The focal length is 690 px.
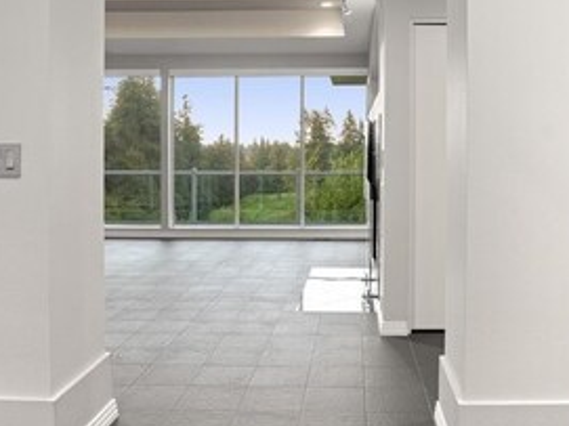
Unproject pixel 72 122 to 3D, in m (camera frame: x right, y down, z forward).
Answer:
(-0.87, -0.38, 2.97)

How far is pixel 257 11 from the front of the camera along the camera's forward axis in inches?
312

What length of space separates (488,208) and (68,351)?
5.91ft

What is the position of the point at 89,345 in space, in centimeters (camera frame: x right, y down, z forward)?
(-85, 57, 322)

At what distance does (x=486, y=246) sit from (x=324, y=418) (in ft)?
4.09

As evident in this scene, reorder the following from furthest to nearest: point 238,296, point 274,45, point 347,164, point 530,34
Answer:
point 347,164, point 274,45, point 238,296, point 530,34

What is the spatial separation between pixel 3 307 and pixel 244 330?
2.42 meters

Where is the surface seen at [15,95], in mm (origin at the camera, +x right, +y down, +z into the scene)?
(-1025, -462, 2758)

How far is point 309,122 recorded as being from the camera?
11166 mm

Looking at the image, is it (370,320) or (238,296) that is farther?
(238,296)

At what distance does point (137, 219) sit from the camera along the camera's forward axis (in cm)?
1111

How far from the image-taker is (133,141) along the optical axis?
11.0m

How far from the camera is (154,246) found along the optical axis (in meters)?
10.0

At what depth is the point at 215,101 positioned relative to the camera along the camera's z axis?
11049 millimetres

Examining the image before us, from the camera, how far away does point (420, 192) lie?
186 inches

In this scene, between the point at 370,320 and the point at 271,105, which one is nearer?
the point at 370,320

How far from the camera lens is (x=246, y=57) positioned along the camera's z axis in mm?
9893

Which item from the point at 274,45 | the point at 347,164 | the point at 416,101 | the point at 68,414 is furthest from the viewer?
the point at 347,164

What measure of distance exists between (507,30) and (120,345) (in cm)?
333

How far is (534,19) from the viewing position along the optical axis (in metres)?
2.50

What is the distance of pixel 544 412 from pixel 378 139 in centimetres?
317

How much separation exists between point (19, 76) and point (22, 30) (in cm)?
18
